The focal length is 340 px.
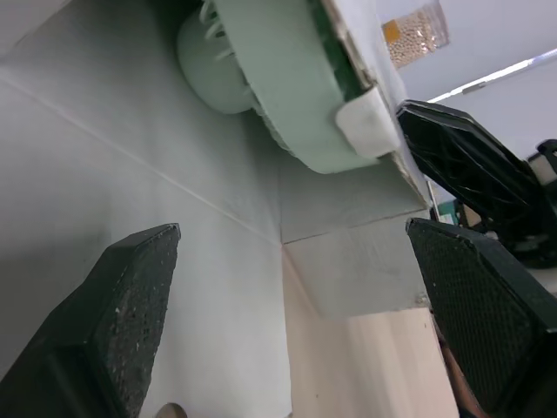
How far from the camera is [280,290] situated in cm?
20.5

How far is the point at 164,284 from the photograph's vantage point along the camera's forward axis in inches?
3.49

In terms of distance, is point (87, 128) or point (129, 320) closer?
point (129, 320)

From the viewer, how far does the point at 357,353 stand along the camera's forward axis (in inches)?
11.23

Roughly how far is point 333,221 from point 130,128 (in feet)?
0.418

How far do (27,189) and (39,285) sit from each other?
2.7 centimetres

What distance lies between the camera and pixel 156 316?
0.081 m

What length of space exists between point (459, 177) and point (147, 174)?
0.143 metres

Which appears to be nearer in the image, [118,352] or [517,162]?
[118,352]

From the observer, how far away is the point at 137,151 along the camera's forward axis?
13.1cm

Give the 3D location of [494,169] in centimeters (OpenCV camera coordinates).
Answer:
(10.0, -1.8, 15.9)

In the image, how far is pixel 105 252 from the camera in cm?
7.3

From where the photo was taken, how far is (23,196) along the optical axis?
9.2 cm

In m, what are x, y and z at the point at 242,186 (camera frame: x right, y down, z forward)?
(-0.021, -0.012, 0.193)

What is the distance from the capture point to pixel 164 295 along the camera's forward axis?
0.089m

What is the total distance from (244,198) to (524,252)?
14.5 centimetres

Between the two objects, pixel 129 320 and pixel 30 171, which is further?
pixel 30 171

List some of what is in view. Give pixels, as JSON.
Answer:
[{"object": "green fan", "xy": [269, 88]}]
